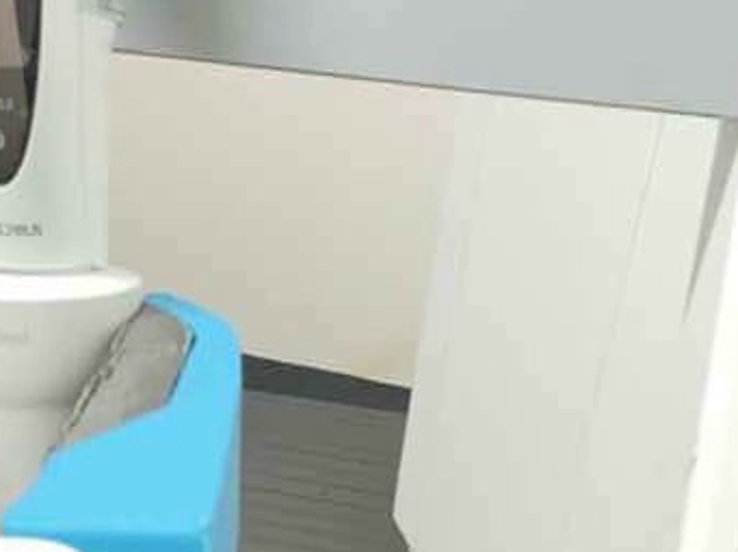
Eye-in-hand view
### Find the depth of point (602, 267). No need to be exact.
~341 millimeters

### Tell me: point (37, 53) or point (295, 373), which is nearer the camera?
point (37, 53)

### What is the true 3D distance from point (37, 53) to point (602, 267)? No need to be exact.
~257 millimeters

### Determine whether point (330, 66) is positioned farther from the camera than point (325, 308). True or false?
false

